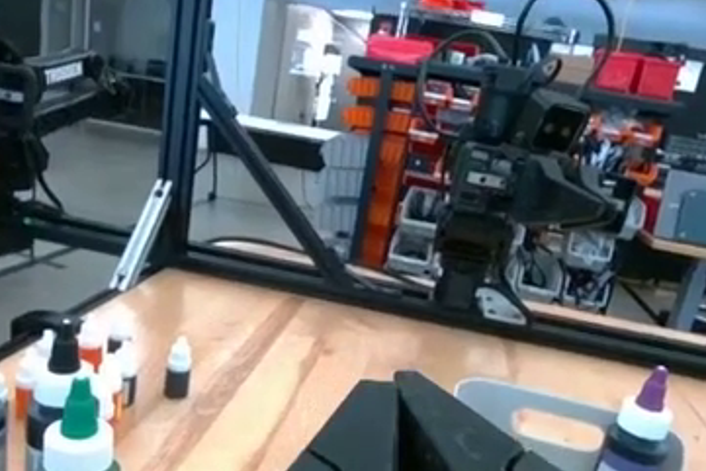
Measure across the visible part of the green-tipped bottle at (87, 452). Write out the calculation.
Physical size ≈ 2.7 cm
Opposite edges: (44, 452), (114, 452)
Size in pixels = 114 - 44 = 70 px
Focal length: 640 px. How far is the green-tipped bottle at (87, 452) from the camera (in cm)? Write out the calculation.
Distance from the camera = focal length * physical size / size in pixels = 640 * 2.7 / 70 = 24.7 cm
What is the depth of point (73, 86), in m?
0.905
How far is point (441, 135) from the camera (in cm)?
227.1
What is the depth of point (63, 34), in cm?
482.5
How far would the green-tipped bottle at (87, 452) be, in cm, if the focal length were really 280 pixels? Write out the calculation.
Distance from the camera = focal length * physical size / size in pixels = 280 * 2.7 / 70 = 10.8 cm
